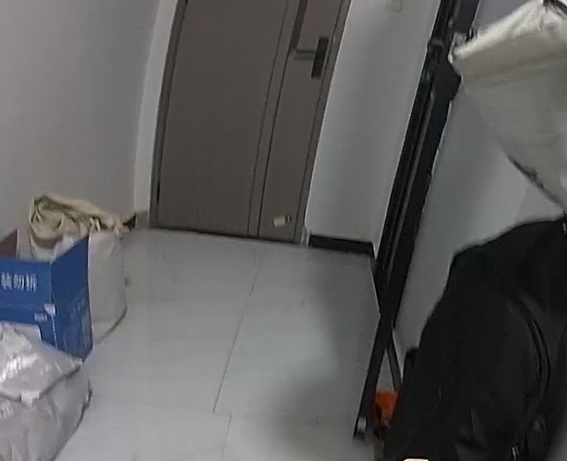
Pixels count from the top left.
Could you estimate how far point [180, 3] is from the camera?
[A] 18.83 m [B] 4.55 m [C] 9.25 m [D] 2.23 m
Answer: D
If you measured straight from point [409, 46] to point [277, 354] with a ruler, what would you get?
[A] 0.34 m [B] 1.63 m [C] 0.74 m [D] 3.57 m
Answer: B
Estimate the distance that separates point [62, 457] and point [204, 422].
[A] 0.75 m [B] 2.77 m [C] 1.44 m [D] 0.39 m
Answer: D
